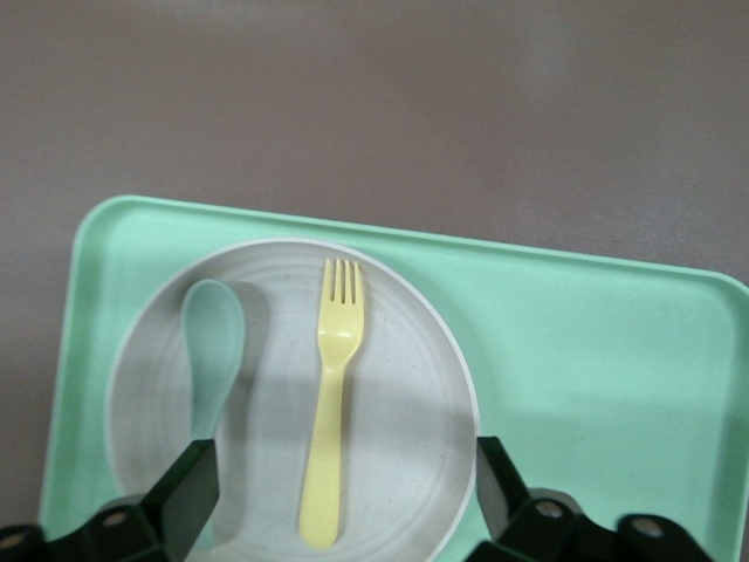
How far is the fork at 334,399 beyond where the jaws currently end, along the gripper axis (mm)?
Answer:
80 mm.
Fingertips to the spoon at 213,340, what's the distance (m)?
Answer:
Estimated at 0.124 m.
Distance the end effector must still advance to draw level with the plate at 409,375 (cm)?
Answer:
Estimated 8.6 cm.
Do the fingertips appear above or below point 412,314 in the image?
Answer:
The fingertips appear below point 412,314 in the image.
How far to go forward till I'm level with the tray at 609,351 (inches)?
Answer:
Roughly 3.0 in.
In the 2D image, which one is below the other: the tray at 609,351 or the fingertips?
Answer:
The fingertips appear below the tray at 609,351 in the 2D image.
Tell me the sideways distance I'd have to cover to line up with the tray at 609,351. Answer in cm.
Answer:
Roughly 13.5 cm right.
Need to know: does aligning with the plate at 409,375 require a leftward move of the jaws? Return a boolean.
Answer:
false
